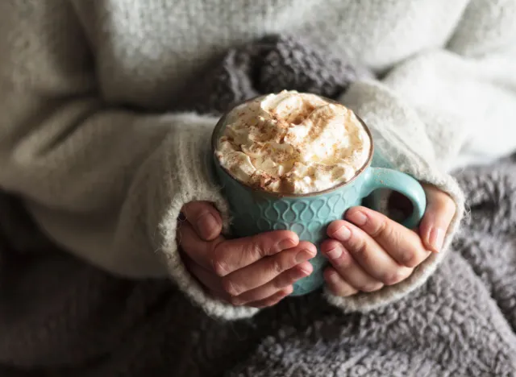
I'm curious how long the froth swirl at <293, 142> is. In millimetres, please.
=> 83mm
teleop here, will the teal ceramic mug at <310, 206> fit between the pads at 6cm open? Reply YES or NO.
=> NO
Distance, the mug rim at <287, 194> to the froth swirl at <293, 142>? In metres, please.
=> 0.032m
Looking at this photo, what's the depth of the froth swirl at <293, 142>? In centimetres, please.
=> 44.6cm
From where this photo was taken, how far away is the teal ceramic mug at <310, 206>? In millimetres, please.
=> 441mm
